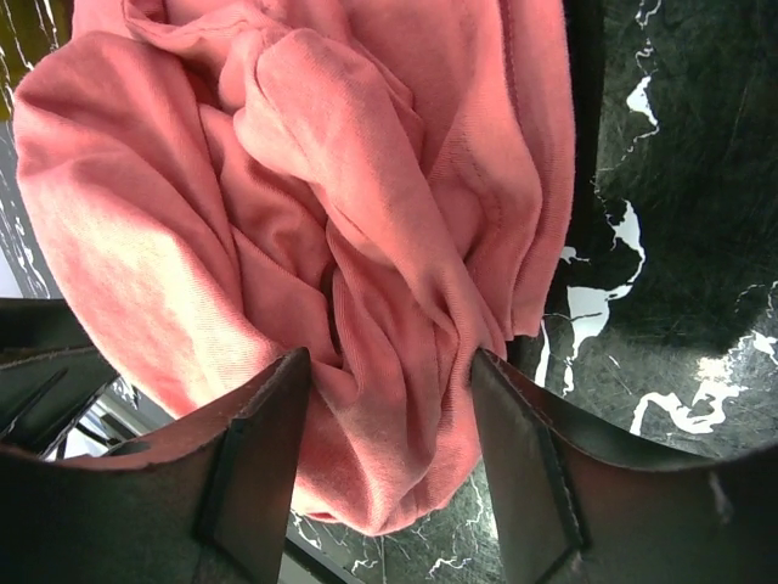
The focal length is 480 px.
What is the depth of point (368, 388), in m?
0.138
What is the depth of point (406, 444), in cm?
14.3
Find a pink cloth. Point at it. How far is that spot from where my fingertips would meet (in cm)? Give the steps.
Where the fingertips would meet: pixel (388, 359), depth ≈ 14.9 cm
Pink cloth: pixel (243, 183), depth ≈ 15.2 cm
Forward = object depth − fingertip depth = 15.2 − 14.9 = 0.3 cm
Right of the fingertips ≈ -4.6 cm
Down from the fingertips ≈ -5.6 cm
Total distance = √(forward² + right² + down²) = √(0.3² + (-4.6)² + (-5.6)²) = 7.3 cm
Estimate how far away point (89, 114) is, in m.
0.155
